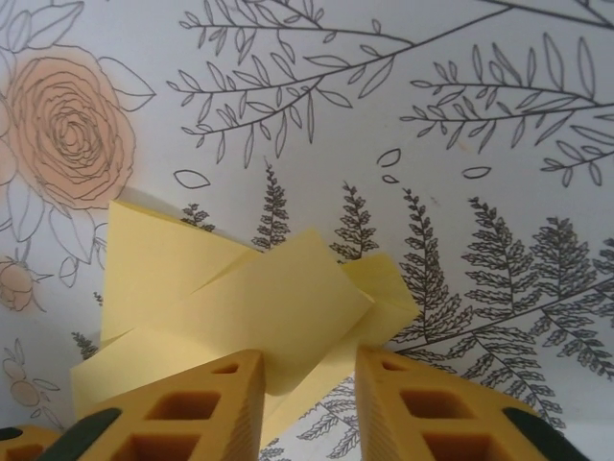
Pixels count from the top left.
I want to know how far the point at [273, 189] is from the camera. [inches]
The range from the camera to the point at [273, 189] is 3.4 inches.
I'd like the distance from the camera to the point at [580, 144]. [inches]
The range from the camera to the point at [580, 144] is 2.7 inches.
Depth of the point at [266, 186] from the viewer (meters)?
The estimated depth of the point at [266, 186] from the camera is 0.086 meters.
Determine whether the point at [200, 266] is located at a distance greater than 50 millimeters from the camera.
Yes.
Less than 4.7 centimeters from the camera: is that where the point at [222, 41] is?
No.
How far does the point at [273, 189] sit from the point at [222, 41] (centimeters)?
The direct distance between the point at [222, 41] and the point at [273, 189] works out to 3.3 centimeters.
